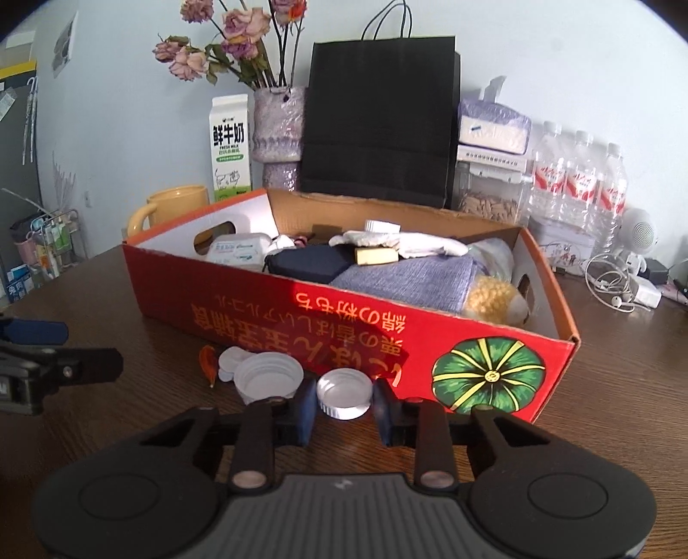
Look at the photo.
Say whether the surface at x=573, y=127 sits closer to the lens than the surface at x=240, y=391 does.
No.
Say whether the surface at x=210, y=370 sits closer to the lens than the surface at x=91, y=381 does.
No.
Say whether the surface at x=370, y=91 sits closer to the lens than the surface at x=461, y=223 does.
No.
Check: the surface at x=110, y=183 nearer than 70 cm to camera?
No.
